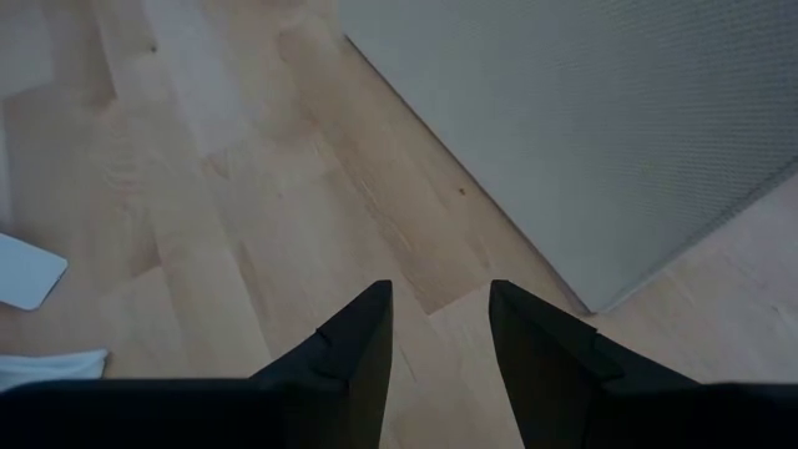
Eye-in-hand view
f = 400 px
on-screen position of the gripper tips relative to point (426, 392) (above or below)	above
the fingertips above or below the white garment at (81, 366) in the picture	above
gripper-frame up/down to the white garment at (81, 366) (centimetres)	down: 10.1
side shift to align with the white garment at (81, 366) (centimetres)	left: 19.7
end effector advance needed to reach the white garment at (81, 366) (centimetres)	9.1
